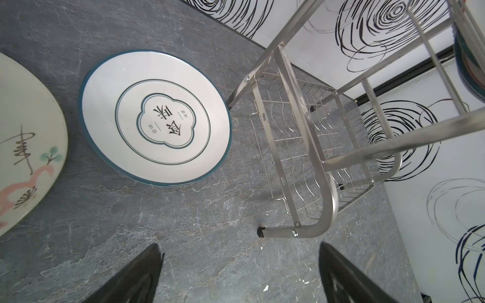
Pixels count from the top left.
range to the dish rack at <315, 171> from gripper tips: 13 centimetres
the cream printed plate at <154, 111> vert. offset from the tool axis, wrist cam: 3 centimetres up
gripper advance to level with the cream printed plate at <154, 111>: 19 centimetres
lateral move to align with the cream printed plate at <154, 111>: 13 centimetres left
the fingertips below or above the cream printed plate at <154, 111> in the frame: below
